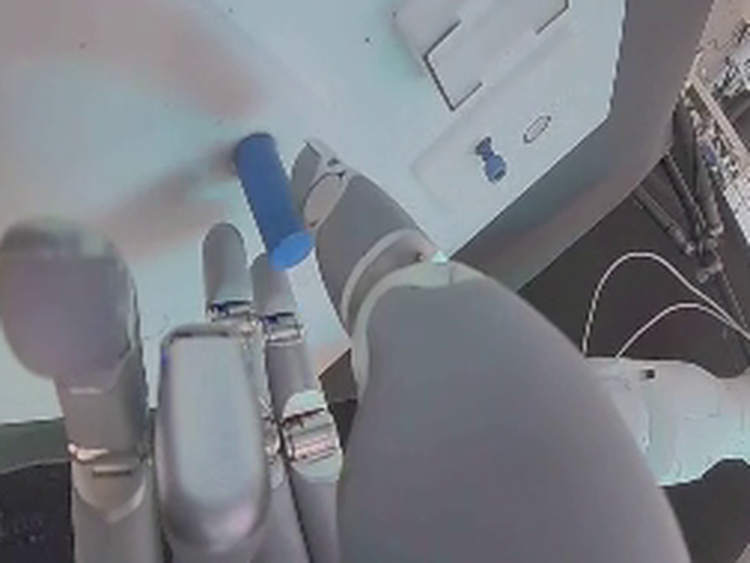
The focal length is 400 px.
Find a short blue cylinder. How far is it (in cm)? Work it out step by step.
Position in the image: (257, 156)
Opposite edges: (250, 138), (293, 262)
Size in pixels = √((293 − 250)² + (262 − 138)²) = 131 px
Actual size ≈ 4.4 cm
Depth = focal length × actual size ÷ size in pixels = 400 × 4.4 ÷ 131 = 13.4 cm
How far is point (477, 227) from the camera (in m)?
0.350
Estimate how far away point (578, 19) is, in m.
0.182
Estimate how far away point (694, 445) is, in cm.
34.0
